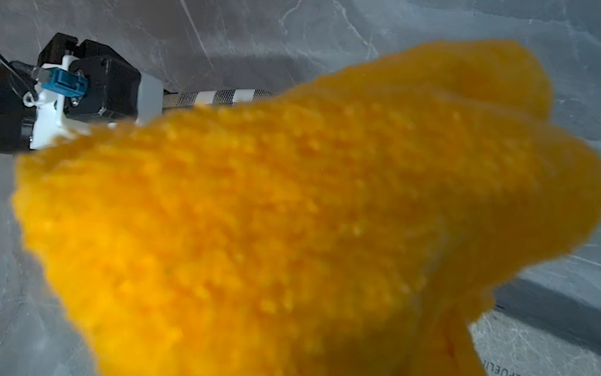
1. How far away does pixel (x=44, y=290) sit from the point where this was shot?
44.8 cm
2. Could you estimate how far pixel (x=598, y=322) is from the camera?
27.9 cm
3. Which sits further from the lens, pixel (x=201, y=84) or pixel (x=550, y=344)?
pixel (x=201, y=84)
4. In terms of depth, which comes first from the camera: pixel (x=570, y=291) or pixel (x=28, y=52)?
pixel (x=570, y=291)
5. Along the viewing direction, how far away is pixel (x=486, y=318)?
27.0 cm
